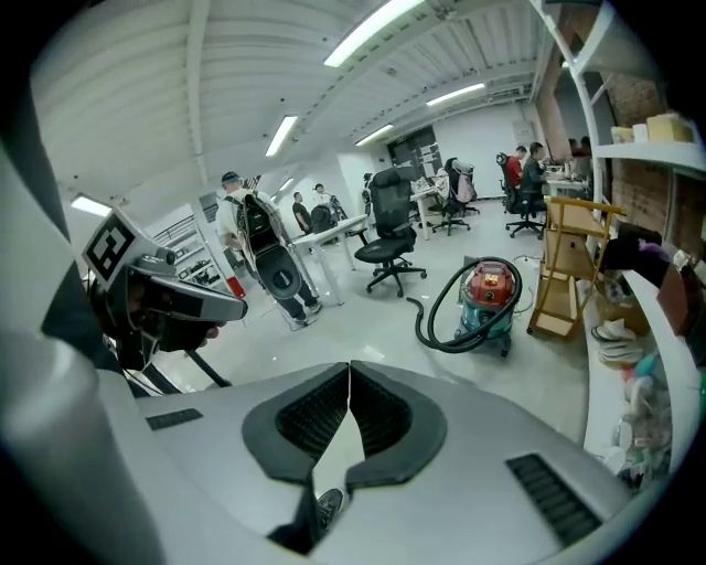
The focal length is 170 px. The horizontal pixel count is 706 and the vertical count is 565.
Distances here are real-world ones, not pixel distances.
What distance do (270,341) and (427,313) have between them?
159.5 cm

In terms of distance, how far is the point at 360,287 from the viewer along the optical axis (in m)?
2.063

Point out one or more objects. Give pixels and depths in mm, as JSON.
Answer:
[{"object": "cleaner", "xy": [487, 289], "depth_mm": 693}]

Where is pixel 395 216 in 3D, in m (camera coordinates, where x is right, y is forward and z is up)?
(0.484, 1.661, 0.662)

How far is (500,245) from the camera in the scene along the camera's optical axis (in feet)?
5.595

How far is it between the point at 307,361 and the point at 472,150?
623.8 centimetres

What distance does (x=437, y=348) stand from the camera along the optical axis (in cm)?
80.6

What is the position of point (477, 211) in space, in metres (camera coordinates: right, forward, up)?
(2.968, 3.178, 1.594)

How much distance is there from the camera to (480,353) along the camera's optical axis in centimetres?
80.4

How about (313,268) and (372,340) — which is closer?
(372,340)

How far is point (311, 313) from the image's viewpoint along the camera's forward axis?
1.911 m

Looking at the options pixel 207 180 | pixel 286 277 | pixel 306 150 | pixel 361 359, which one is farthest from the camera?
pixel 306 150

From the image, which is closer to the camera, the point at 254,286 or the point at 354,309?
the point at 354,309

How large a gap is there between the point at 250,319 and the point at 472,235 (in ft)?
12.094

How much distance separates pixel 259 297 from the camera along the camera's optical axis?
10.047 ft

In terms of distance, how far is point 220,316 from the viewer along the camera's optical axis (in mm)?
153

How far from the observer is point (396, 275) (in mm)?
1728

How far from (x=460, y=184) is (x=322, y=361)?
3004 mm
